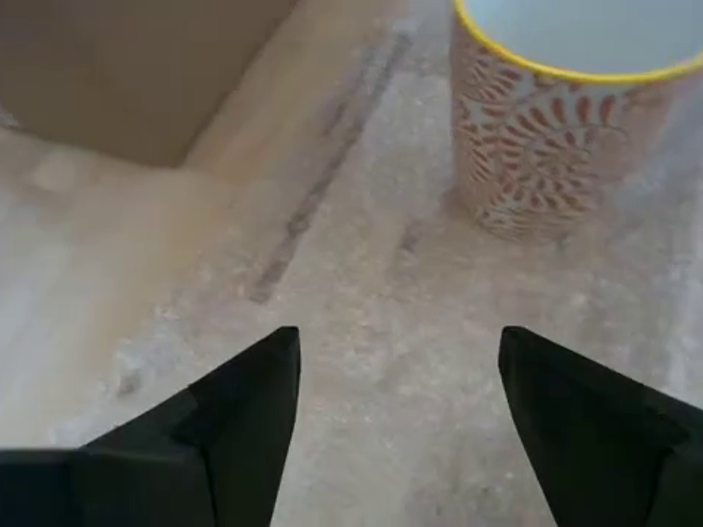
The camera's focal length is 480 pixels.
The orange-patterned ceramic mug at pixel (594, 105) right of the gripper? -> yes
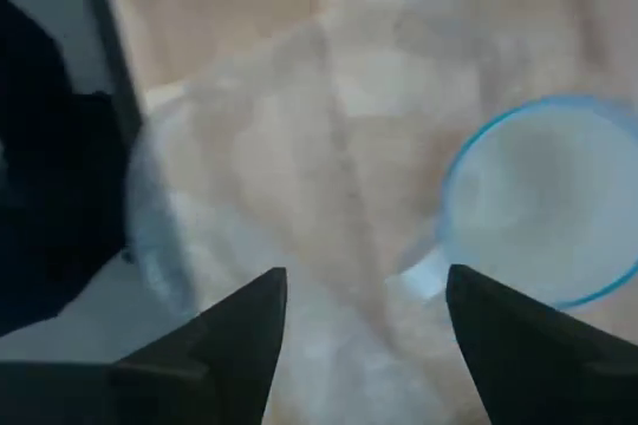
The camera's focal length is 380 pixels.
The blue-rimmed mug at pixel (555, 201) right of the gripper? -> yes
